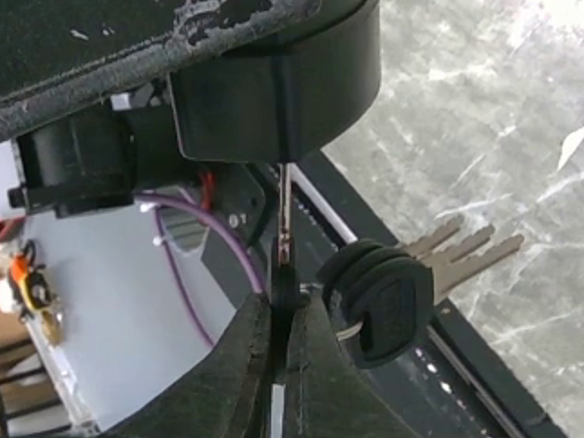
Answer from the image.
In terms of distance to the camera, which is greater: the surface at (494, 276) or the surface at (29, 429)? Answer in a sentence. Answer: The surface at (29, 429) is the farther one.
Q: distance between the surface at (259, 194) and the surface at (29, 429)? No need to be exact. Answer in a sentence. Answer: I'd say 191 centimetres.
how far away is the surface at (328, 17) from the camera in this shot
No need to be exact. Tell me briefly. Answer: Approximately 10 centimetres.
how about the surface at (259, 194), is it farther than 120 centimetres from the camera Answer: no
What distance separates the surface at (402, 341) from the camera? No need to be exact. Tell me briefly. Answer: Depth: 17 centimetres.
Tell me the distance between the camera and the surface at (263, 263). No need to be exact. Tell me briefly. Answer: Roughly 52 centimetres from the viewpoint.
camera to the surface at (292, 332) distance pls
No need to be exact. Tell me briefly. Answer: Maybe 12 centimetres.
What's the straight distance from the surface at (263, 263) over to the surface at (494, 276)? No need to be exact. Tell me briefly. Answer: Somewhere around 20 centimetres.
